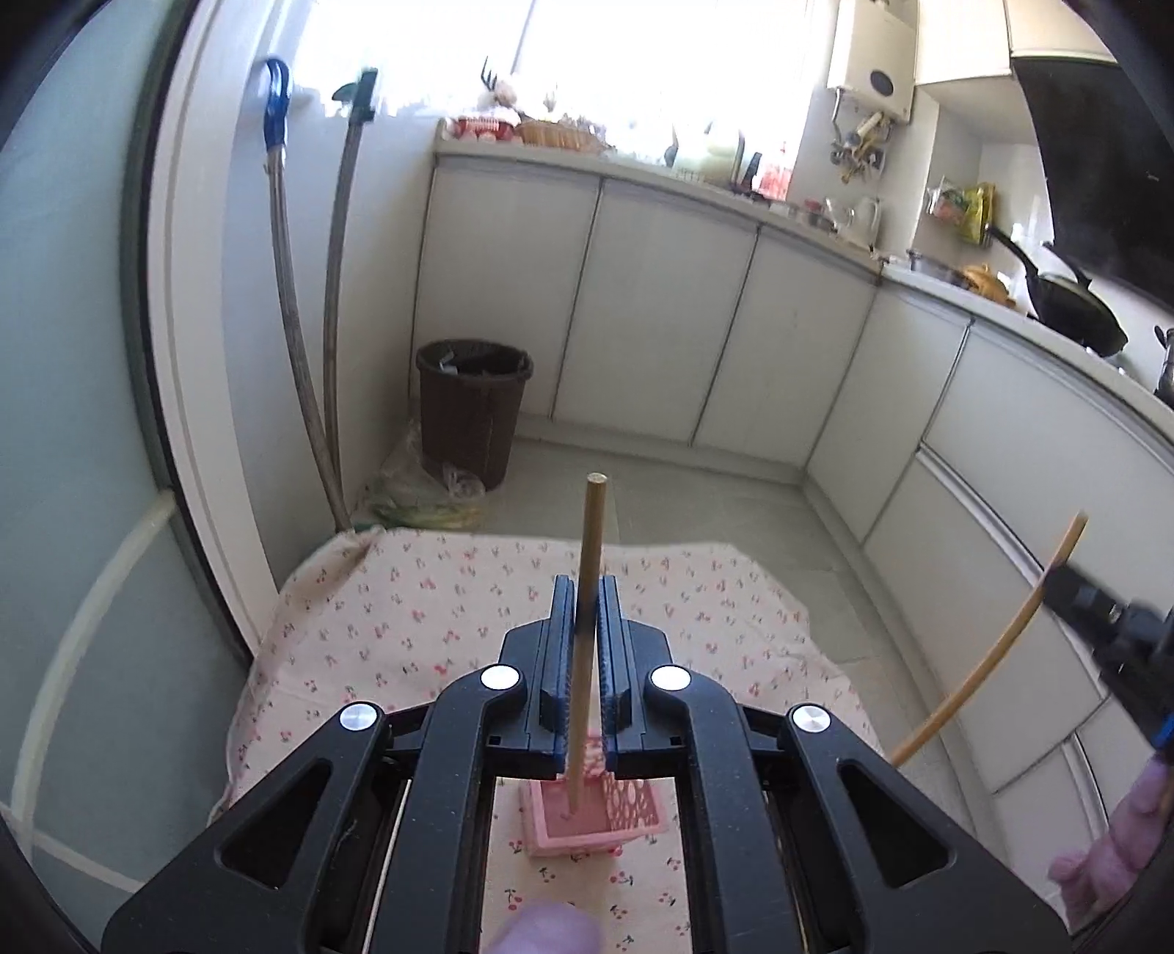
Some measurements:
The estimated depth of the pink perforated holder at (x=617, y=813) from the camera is 255 millimetres.
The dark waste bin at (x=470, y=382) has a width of 214 millimetres.
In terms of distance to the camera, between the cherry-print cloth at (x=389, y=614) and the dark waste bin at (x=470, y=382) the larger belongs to the dark waste bin.
